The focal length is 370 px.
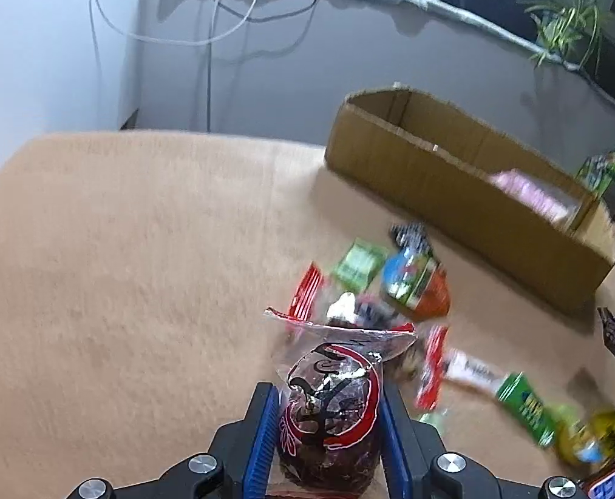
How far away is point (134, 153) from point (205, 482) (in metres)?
0.288

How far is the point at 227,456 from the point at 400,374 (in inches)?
4.08

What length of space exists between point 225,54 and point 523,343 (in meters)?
0.678

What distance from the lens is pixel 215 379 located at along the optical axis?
15.7 centimetres

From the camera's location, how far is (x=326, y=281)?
21.9 cm

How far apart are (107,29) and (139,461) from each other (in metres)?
0.570

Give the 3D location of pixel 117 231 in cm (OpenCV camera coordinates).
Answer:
(-12.1, -1.4, 21.7)

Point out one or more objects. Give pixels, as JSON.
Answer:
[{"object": "clear-wrapped dark red snack", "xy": [328, 427]}]

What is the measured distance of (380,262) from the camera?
240mm

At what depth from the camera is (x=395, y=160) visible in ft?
0.914

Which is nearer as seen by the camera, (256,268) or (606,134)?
(256,268)

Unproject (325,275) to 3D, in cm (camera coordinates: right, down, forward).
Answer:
(1.1, 1.6, 22.4)

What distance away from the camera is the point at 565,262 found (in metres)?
0.228

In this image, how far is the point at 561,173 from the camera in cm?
33.5

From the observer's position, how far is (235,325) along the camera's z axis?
0.183m

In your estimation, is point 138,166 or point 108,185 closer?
point 108,185

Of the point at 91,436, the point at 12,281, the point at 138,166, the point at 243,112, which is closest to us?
the point at 91,436

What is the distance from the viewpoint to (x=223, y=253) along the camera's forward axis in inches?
8.66
